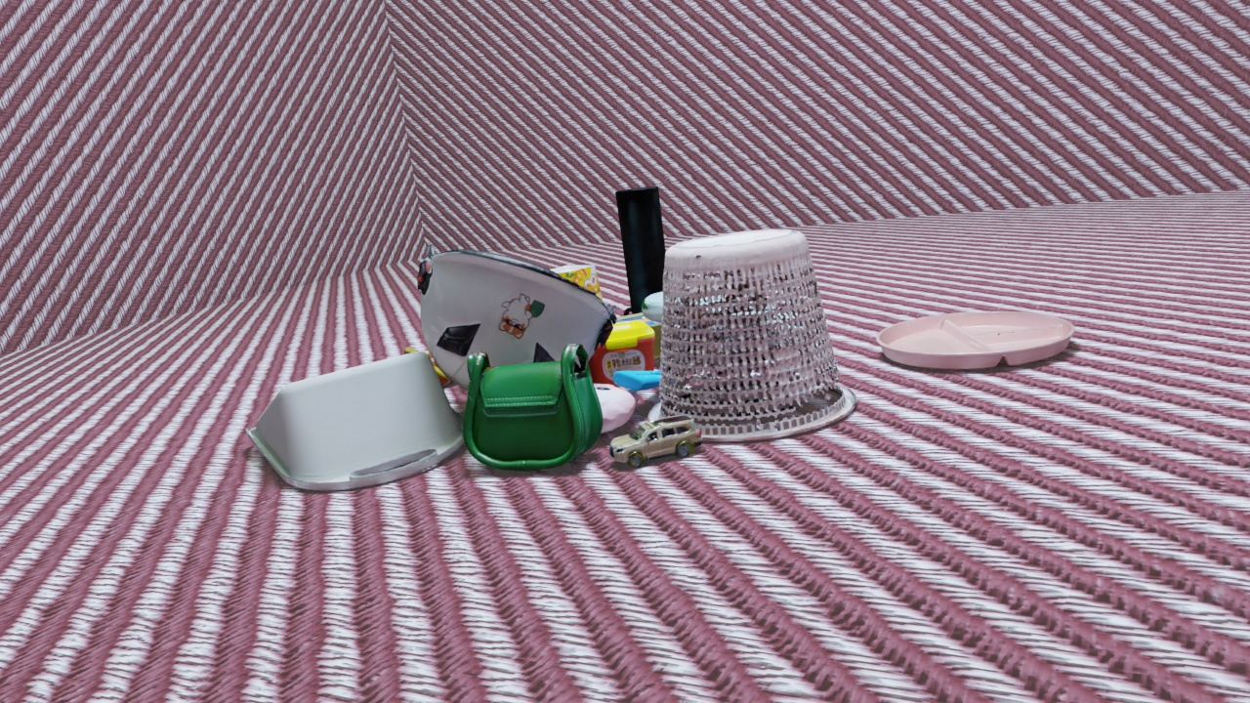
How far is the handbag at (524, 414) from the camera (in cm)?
88.9
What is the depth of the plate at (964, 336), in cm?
111.6
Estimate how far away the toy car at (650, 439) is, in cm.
86.8
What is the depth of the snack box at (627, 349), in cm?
115.3
